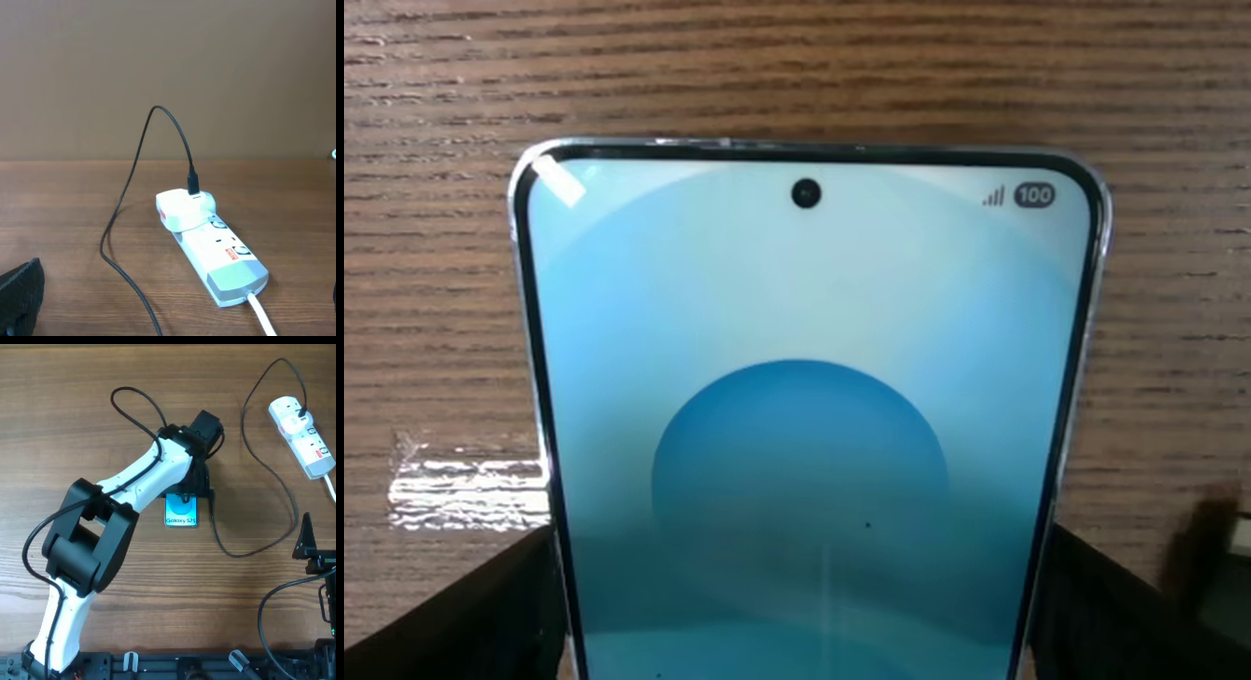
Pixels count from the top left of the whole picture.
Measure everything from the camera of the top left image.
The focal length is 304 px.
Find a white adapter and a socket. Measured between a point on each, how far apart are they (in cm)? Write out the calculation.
White adapter: at (185, 207), depth ≈ 37.4 cm
Socket: at (211, 245), depth ≈ 35.7 cm
Offset across the image ≈ 5.2 cm
Depth offset = 37.4 - 35.7 = 1.7 cm
Distance = √(offset across the image² + depth offset²) = √(5.2² + 1.7²) = 5.5 cm
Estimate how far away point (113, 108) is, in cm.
60.8
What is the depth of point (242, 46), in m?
0.561
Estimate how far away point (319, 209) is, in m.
0.470
